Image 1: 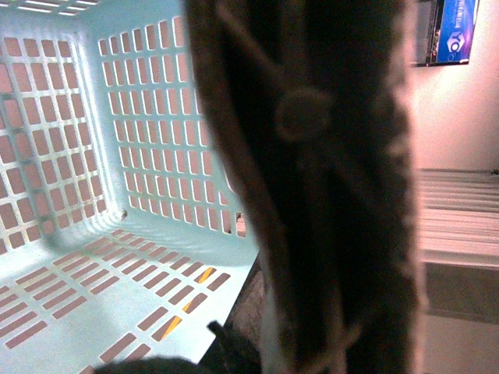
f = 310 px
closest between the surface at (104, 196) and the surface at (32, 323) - the surface at (32, 323)
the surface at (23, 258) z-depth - 28 cm
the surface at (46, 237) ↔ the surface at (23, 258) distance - 3 cm
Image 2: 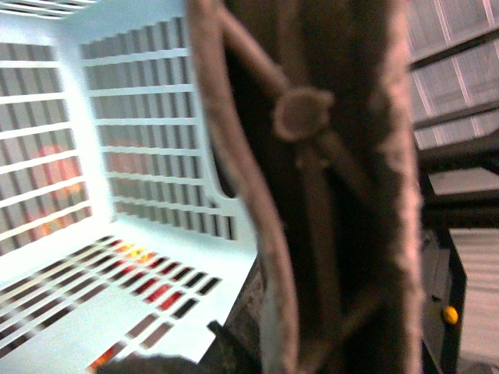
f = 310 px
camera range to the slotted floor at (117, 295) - 25 cm
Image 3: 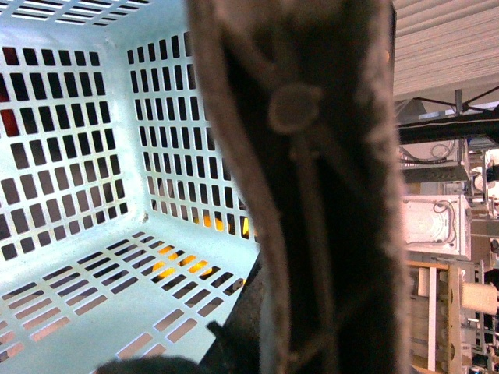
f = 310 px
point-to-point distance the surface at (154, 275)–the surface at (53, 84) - 19 cm
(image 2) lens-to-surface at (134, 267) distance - 28 cm
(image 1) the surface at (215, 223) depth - 31 cm
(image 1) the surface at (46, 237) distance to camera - 30 cm
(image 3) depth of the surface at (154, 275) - 28 cm
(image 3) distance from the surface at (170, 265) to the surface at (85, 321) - 8 cm
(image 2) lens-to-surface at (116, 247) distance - 31 cm
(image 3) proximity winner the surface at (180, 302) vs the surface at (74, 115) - the surface at (180, 302)
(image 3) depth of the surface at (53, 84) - 27 cm
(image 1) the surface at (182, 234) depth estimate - 32 cm
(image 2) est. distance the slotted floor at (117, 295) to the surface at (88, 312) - 2 cm
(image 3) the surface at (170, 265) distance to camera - 29 cm
